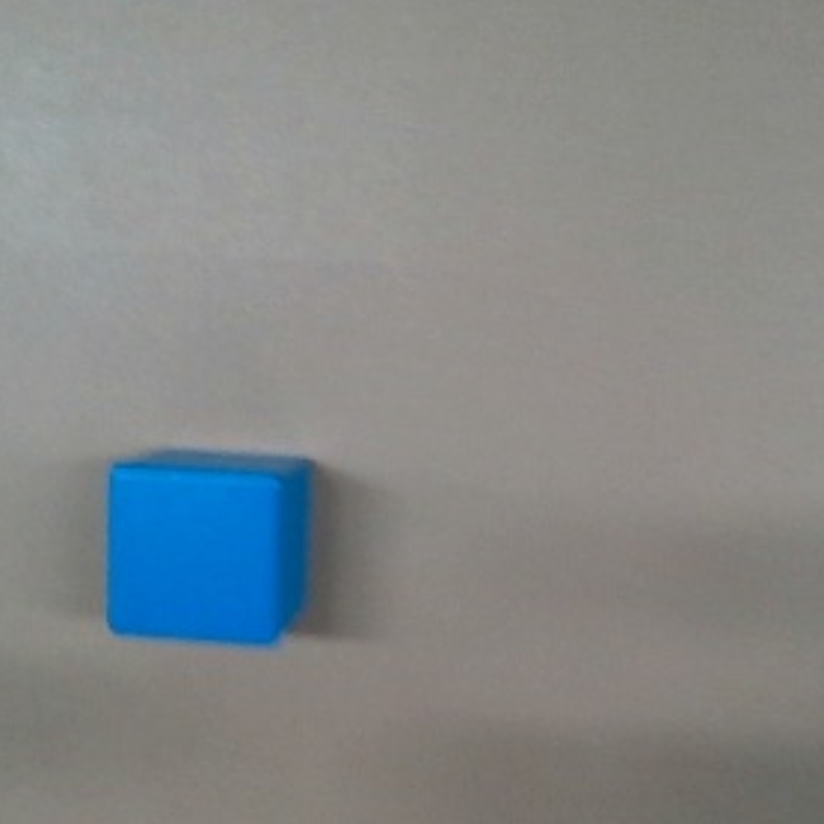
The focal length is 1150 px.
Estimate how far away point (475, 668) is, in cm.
37.3
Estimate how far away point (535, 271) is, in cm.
35.2
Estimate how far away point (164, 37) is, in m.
0.349
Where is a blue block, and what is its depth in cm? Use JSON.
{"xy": [211, 532], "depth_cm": 32.3}
